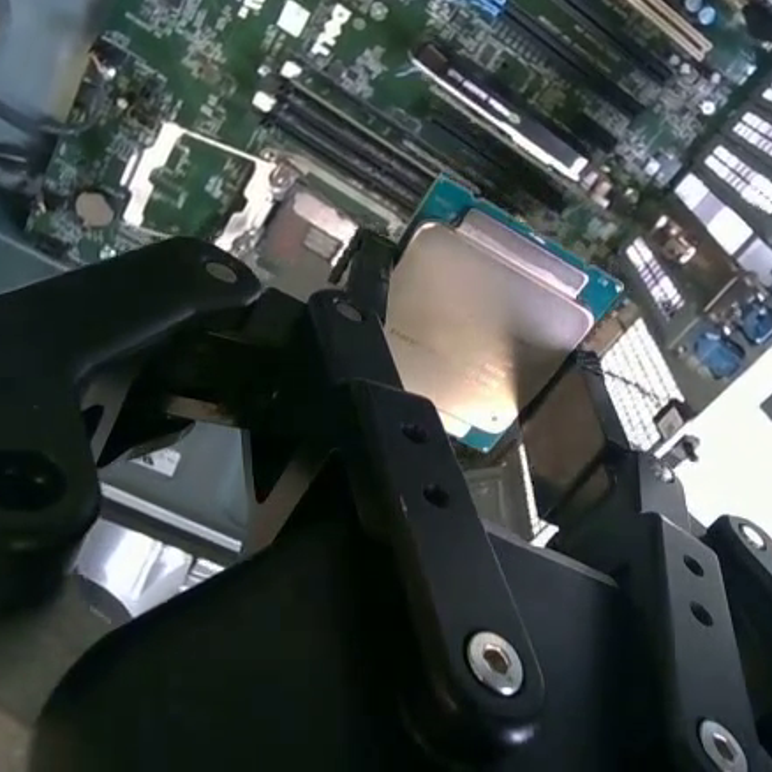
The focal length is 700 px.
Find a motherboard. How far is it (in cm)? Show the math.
Position in the image: (541, 66)
Endpoints: (80, 100), (732, 100)
Apparent size = 732 - 80 = 652 px
True size ≈ 33.8 cm
Depth = focal length × true size / apparent size = 700 × 33.8 / 652 = 36.3 cm
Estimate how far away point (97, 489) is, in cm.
6.5
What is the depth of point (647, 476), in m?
0.113
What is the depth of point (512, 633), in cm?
6.6
